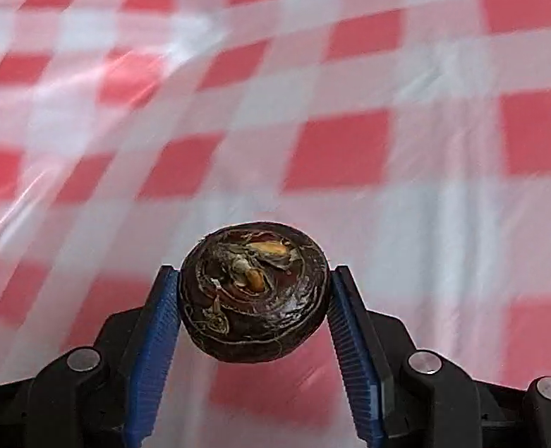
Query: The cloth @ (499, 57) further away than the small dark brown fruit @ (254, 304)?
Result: yes
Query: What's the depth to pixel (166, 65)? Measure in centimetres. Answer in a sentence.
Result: Seen from the camera, pixel (166, 65) lies at a depth of 38.0 cm.
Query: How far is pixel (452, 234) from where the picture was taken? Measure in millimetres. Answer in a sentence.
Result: The distance between the lens and pixel (452, 234) is 166 mm.
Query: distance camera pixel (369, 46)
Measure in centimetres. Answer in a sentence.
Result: The camera is separated from pixel (369, 46) by 26.6 cm.
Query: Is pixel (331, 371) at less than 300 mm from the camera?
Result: yes
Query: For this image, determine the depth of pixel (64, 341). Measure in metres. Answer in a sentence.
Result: Measured from the camera, pixel (64, 341) is 0.232 m away.
